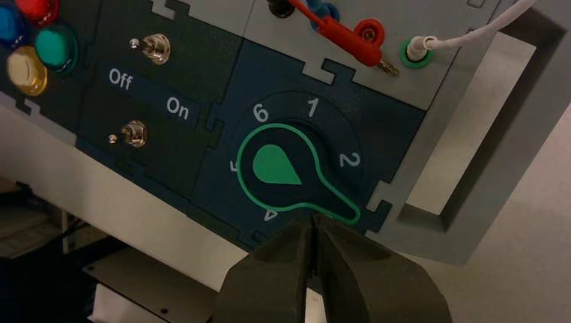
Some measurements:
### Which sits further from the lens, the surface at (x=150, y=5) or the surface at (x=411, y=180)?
The surface at (x=150, y=5).

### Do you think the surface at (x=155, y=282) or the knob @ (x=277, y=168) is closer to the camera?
The knob @ (x=277, y=168).

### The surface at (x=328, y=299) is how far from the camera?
About 111 mm.

